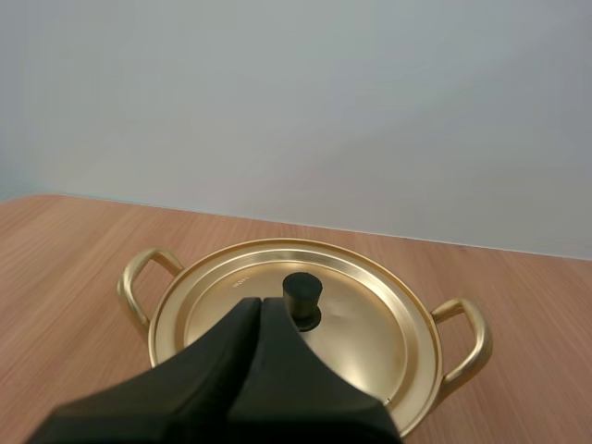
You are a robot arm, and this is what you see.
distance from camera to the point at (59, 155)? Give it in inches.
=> 15.8 in
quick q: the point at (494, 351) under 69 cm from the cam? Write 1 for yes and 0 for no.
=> 1
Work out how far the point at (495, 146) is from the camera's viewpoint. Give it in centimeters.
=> 38.0 cm
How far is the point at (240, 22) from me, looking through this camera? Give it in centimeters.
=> 32.5 cm
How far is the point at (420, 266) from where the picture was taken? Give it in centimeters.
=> 38.5 cm
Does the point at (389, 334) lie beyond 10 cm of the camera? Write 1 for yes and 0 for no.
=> 1
